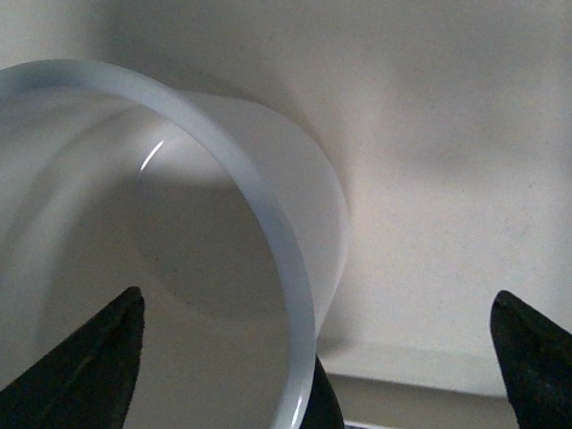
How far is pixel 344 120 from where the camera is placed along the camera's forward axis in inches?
6.17

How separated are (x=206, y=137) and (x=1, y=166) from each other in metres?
0.062

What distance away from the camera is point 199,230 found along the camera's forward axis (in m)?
0.175

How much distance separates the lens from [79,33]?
17.6cm

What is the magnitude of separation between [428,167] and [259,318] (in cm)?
7.8

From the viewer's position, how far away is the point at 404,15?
14.6 centimetres

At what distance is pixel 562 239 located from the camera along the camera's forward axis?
146mm

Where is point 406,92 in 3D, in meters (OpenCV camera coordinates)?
(0.038, -0.038, 0.150)

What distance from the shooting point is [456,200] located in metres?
0.152

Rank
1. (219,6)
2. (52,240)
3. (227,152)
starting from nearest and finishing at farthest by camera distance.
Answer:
1. (227,152)
2. (52,240)
3. (219,6)

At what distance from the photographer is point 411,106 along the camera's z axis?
0.494ft

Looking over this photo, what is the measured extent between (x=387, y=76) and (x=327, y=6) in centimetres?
3.0

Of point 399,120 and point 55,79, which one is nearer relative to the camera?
point 55,79

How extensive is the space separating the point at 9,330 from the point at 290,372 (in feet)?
0.269

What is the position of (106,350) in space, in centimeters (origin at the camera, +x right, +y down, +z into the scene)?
(-3.0, 2.2, 8.0)

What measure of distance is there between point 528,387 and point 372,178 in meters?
0.085

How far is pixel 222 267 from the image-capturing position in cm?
17.5

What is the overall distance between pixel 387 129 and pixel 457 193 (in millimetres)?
30

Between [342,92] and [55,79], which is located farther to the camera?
[342,92]

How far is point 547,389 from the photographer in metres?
0.081

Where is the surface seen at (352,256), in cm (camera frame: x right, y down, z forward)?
(2.2, 1.4, 16.4)

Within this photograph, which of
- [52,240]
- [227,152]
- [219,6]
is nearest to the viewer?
[227,152]

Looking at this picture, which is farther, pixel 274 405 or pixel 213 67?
pixel 213 67
